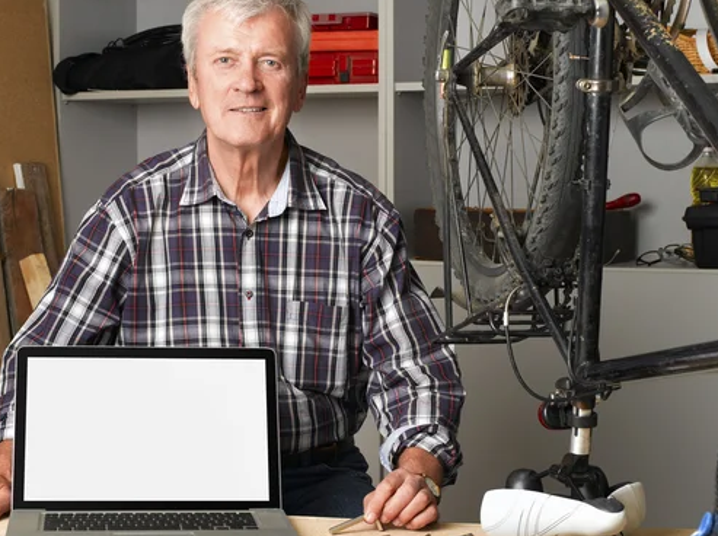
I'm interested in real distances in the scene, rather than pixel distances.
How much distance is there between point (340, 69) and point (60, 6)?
87 centimetres

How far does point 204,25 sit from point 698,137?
96 cm

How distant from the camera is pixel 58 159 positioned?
3.40 metres

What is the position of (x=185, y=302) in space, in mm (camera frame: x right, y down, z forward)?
(-261, 52, 1812)

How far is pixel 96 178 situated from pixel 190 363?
7.56 feet

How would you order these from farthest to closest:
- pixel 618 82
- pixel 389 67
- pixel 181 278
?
1. pixel 389 67
2. pixel 181 278
3. pixel 618 82

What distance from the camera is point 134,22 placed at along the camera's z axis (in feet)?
12.2

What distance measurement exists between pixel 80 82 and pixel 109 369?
84.8 inches

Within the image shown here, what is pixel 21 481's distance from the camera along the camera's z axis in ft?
4.24

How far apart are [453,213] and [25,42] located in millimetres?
1917

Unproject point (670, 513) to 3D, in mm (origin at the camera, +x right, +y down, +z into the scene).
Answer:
(720, 567, 2801)

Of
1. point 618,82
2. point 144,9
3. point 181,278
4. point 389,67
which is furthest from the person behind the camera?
point 144,9

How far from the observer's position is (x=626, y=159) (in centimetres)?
315

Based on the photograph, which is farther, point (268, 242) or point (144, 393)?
point (268, 242)

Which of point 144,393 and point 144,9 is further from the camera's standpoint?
point 144,9

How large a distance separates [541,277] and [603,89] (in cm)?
30

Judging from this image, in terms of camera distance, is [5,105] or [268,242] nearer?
[268,242]

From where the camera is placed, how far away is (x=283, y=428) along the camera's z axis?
5.86ft

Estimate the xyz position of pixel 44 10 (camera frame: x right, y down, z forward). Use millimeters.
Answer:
(-879, -718, 3351)

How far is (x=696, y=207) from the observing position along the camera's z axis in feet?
8.86

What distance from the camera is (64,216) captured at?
3.41 metres

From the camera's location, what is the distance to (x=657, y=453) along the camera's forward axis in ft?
9.19

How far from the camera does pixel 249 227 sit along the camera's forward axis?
1838 mm
